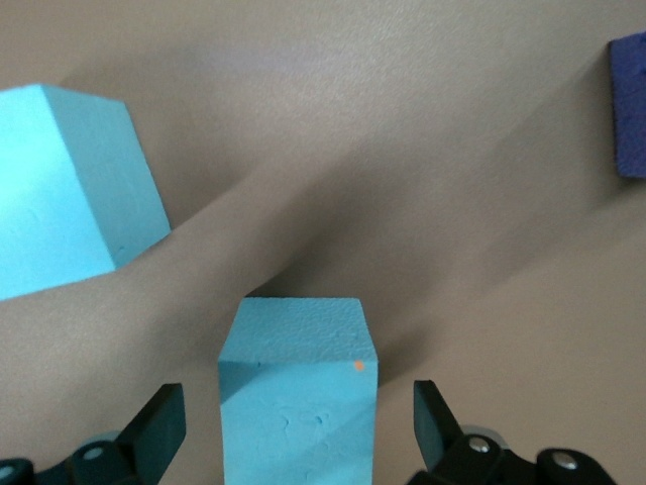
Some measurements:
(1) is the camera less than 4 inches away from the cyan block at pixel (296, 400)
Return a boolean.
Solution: False
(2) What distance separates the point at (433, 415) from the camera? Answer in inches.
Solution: 4.8 inches
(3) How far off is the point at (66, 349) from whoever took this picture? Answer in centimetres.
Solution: 20.1 centimetres
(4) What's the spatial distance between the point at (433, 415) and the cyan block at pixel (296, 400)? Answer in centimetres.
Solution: 5.1 centimetres
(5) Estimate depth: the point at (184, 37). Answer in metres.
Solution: 0.166 metres
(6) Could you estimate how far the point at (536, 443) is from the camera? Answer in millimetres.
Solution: 226 millimetres
